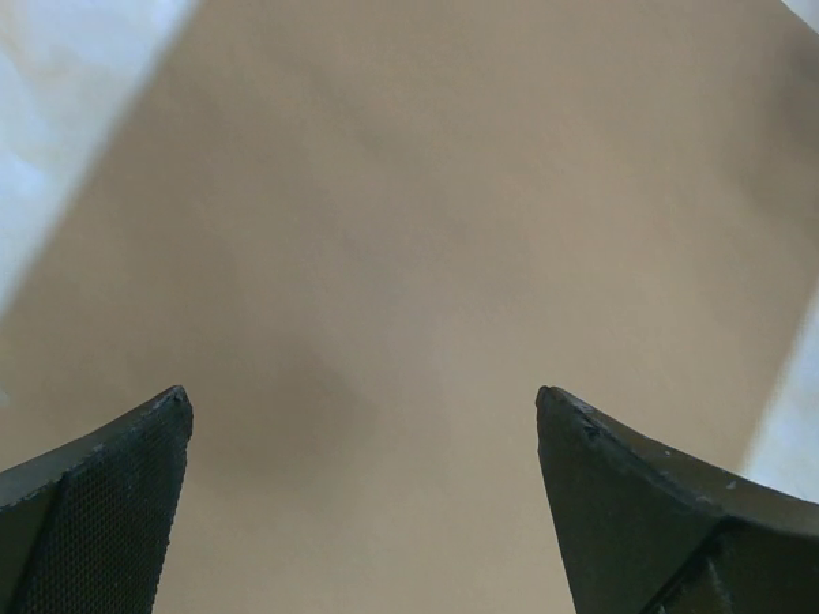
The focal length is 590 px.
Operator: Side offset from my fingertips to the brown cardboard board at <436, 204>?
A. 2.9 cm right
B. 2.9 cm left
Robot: A. 2.9 cm right
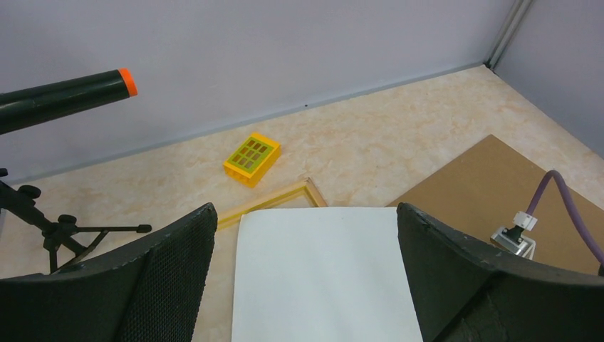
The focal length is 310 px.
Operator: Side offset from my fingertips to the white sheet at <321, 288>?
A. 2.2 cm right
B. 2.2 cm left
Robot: A. 2.2 cm right
